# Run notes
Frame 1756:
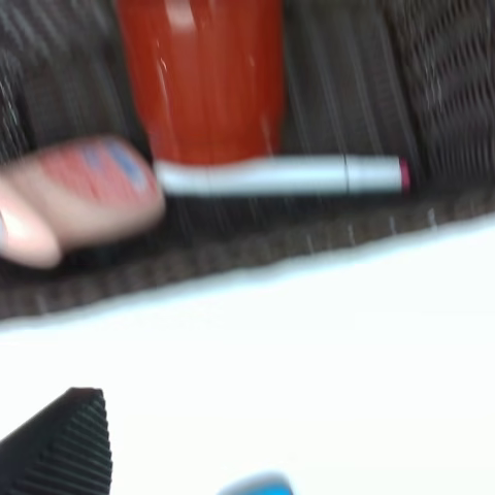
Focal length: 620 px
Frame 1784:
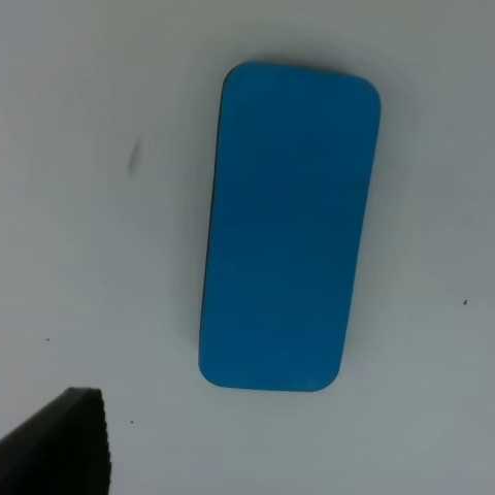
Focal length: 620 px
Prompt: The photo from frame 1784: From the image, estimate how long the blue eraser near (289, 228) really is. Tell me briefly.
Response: Estimated 10.5 cm.

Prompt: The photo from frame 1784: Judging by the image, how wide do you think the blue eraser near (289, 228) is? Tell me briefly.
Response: The blue eraser near (289, 228): about 4.9 cm.

